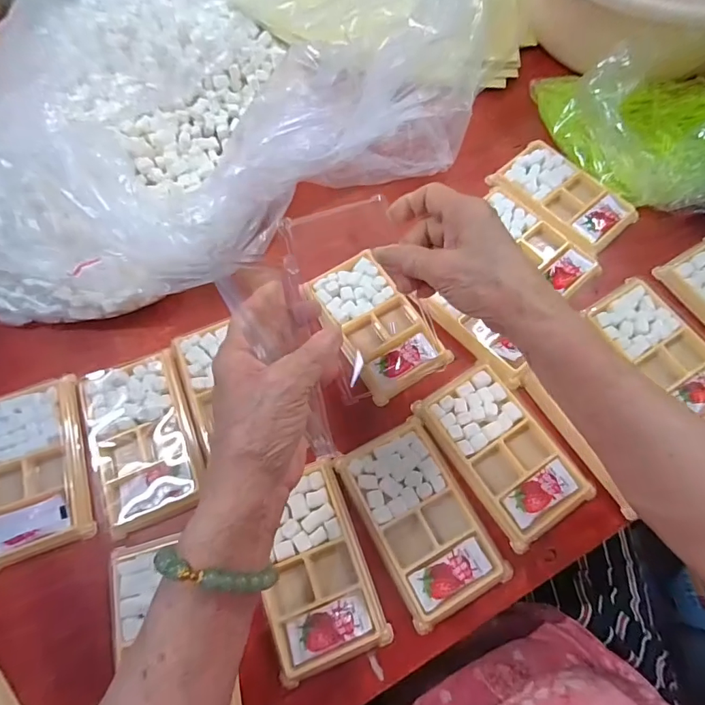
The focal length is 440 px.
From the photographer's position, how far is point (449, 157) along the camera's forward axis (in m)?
0.449

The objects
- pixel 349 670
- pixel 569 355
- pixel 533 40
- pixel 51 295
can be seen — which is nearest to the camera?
pixel 569 355

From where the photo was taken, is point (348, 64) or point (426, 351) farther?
point (348, 64)

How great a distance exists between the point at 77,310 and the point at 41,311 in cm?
3.6

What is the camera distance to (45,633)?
1.114 ft

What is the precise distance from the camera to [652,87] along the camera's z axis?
46.6cm

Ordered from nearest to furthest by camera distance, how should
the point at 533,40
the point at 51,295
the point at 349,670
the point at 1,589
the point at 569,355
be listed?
the point at 569,355 < the point at 349,670 < the point at 1,589 < the point at 51,295 < the point at 533,40

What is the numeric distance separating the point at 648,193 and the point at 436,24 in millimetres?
259

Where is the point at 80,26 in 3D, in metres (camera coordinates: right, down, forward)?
(-0.262, -0.317, 0.455)

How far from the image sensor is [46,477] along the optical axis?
37.1 cm

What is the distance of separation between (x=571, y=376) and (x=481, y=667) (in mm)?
270

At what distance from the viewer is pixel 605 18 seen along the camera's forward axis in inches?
17.24

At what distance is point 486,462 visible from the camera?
35.3cm

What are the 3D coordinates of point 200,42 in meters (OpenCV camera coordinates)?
(-0.157, -0.326, 0.483)

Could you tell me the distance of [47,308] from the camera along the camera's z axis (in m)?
0.408

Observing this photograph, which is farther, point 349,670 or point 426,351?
point 426,351

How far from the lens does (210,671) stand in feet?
0.739

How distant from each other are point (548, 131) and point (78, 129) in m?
0.456

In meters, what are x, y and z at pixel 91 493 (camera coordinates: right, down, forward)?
(-0.203, 0.112, 0.364)

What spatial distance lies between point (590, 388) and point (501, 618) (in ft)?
0.976

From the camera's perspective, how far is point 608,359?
244 millimetres

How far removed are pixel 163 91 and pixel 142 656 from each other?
0.524 meters
